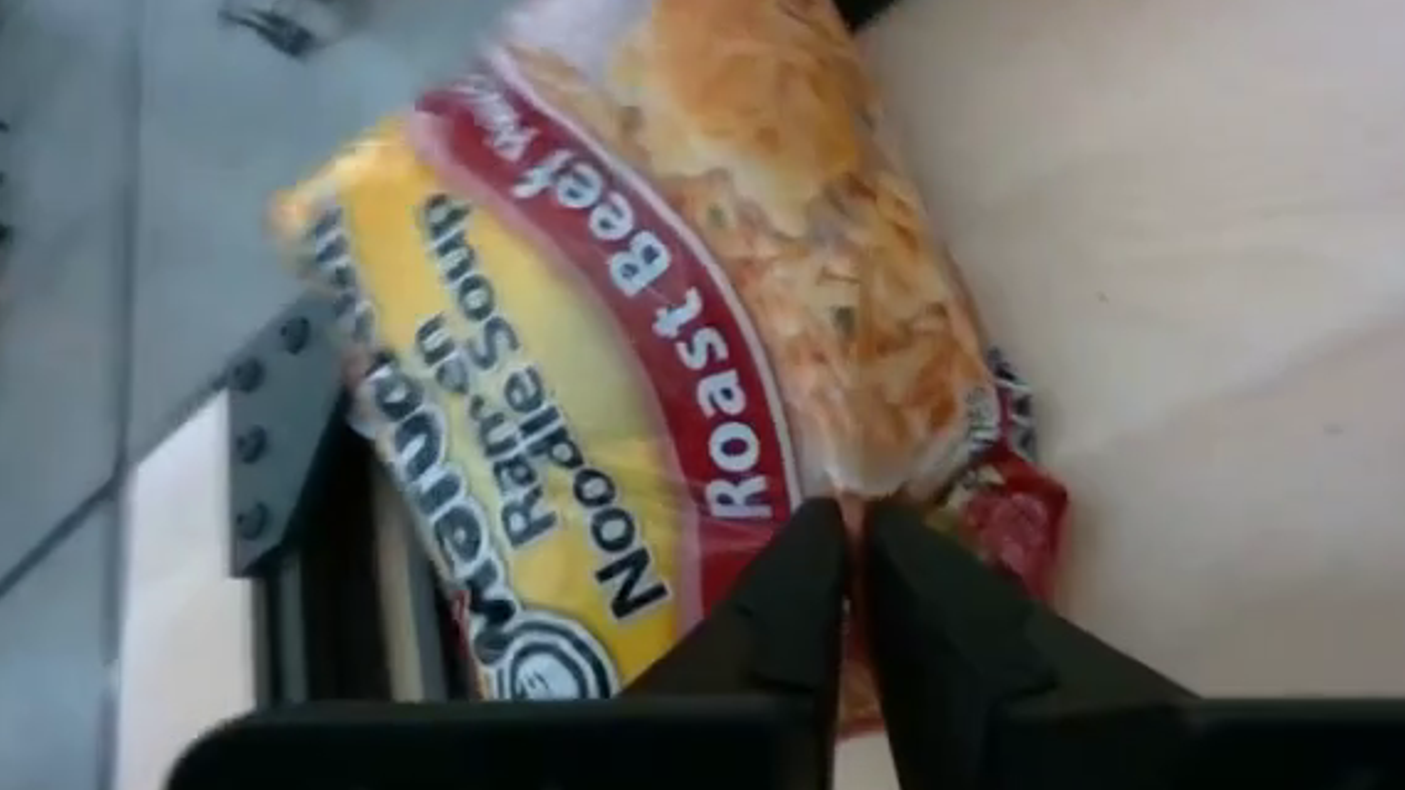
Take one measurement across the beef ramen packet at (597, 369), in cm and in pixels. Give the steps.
Physical span ≈ 9.1 cm
Edge pixels: (389, 461), (926, 224)
Span in the image = √((926 - 389)² + (461 - 224)²) = 587 px
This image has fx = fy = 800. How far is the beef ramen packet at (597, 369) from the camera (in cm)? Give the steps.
Distance = focal length × physical span / span in the image = 800 × 9.1 / 587 = 12.4 cm
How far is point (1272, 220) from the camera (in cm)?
11.1
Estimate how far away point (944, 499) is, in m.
0.105
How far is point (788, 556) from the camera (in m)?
0.086
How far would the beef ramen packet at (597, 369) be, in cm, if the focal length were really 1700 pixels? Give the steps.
Distance = focal length × physical span / span in the image = 1700 × 9.1 / 587 = 26.4 cm
